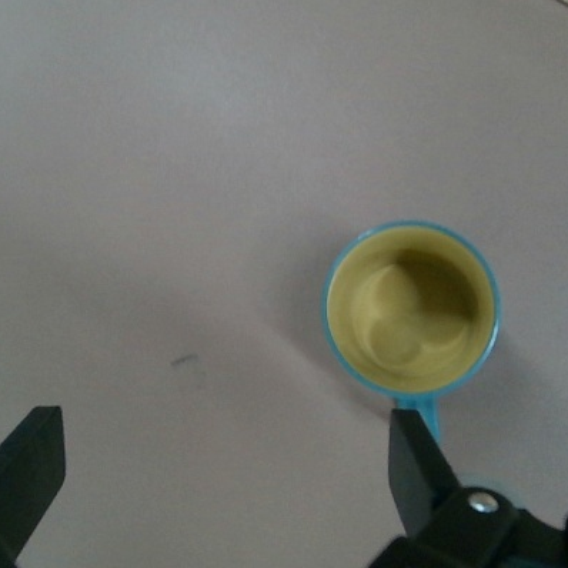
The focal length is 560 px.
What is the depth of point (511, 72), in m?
0.36
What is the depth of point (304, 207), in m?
0.38
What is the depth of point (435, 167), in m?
0.36
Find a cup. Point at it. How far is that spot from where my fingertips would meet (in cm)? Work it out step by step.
Where the fingertips would meet: at (226, 440), depth ≈ 16.4 cm
Cup: at (410, 290), depth ≈ 34.7 cm
Ahead = object depth − fingertip depth = 34.7 − 16.4 = 18.3 cm
Right of the fingertips ≈ 10.4 cm
Down from the fingertips ≈ -2.5 cm
Distance = √(ahead² + right² + down²) = √(18.3² + 10.4² + (-2.5)²) = 21.2 cm
